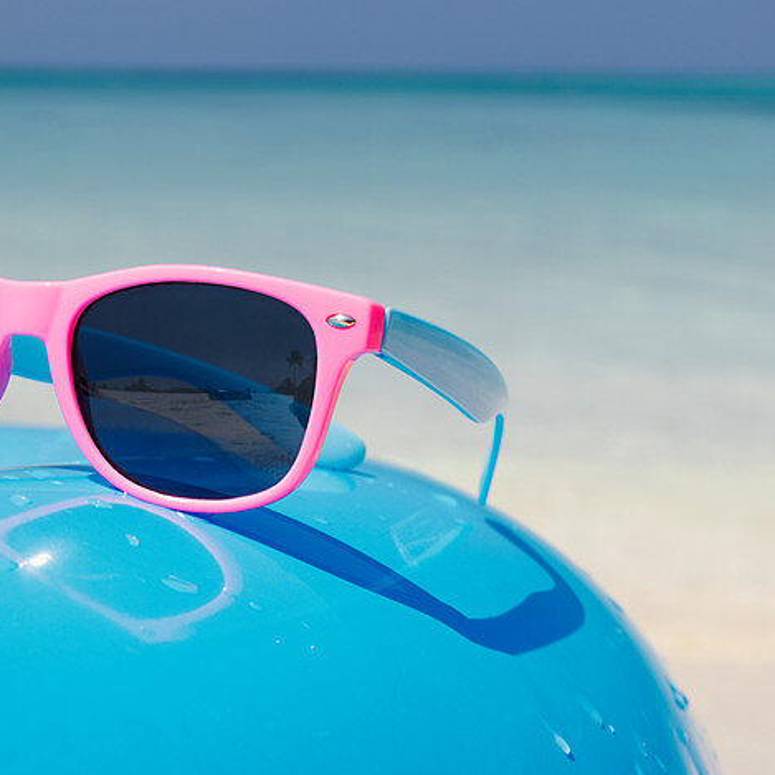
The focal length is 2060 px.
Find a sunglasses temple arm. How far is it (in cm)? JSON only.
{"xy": [448, 375], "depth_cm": 49.3}
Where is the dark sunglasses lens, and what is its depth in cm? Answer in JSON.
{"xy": [195, 387], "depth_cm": 48.2}
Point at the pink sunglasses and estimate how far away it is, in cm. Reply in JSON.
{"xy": [109, 367], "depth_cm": 48.8}
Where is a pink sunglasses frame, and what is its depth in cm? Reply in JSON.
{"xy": [55, 334], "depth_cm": 49.1}
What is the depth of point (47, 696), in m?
0.388
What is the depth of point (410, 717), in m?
0.420
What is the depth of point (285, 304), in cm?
47.7
